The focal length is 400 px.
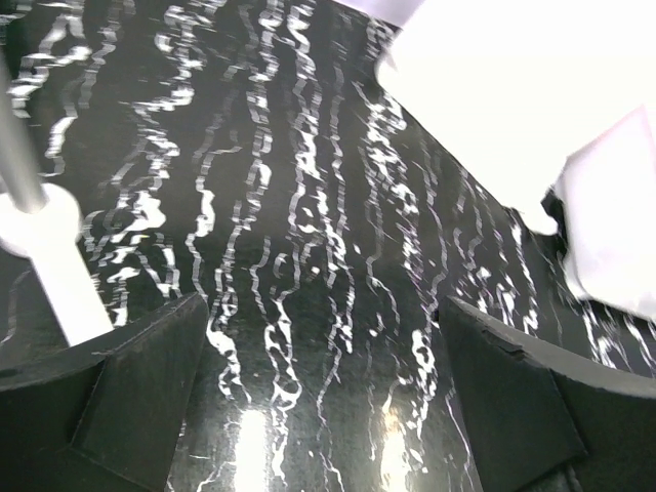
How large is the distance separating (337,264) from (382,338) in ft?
0.303

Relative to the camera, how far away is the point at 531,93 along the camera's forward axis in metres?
0.487

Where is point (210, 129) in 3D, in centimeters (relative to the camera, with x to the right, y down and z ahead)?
(-13.1, -13.2, 43.8)

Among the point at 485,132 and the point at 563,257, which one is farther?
the point at 563,257

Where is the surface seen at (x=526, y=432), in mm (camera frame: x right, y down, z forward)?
(44, 40, 88)

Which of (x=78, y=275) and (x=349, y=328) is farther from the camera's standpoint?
(x=349, y=328)

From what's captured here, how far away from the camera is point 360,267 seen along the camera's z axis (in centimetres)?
44.8

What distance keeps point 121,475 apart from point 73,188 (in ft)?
1.119

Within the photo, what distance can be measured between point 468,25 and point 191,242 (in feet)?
1.346

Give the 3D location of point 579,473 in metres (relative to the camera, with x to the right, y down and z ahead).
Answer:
(0.045, 0.040, 0.071)

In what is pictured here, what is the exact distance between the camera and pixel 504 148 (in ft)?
1.809

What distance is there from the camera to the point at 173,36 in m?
0.465

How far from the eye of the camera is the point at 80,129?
38.2 cm

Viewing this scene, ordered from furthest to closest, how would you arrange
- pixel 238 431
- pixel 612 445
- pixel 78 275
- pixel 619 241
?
1. pixel 619 241
2. pixel 238 431
3. pixel 78 275
4. pixel 612 445

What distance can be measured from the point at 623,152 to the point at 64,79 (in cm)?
67.2

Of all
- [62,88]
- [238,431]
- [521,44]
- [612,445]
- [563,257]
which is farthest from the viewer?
[563,257]

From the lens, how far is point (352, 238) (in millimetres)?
458

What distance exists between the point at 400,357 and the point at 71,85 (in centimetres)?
43.5

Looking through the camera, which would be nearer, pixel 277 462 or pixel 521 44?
pixel 277 462

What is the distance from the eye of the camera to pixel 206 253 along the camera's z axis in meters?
0.386

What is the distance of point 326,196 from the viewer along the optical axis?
0.465m

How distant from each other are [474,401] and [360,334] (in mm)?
303

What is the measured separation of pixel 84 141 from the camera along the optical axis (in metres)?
0.379
